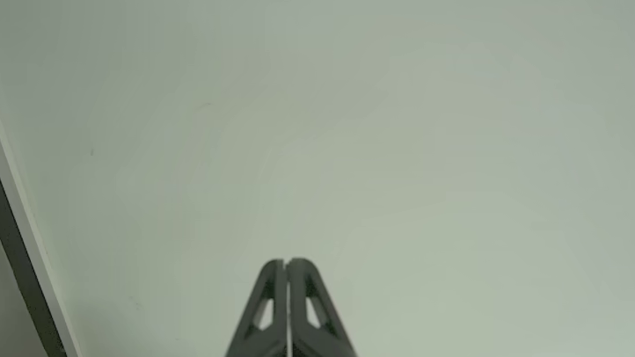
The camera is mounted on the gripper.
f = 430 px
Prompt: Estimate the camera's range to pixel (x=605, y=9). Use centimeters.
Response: 59.0 cm

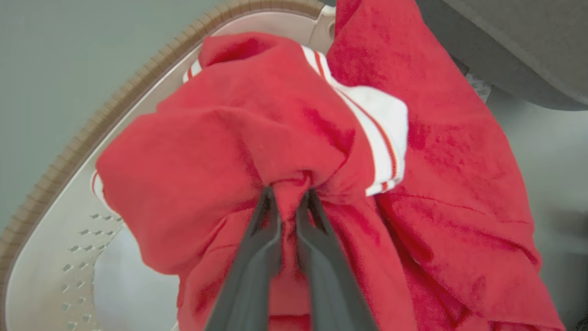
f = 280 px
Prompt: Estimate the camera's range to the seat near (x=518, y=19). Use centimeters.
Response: 24.3 cm

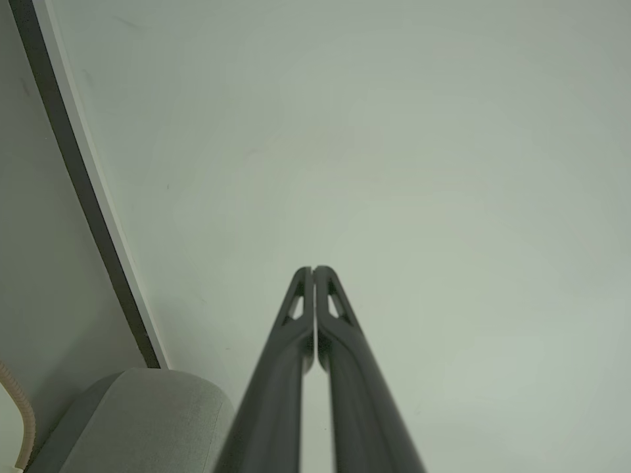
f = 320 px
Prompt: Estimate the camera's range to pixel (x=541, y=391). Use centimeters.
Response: 94.6 cm

